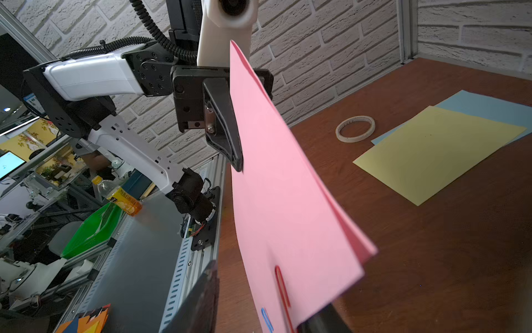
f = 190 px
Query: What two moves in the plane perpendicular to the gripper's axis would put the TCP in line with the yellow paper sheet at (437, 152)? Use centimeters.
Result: right: 32.7; down: 4.8
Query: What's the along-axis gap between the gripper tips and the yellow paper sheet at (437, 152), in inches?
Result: 9.9
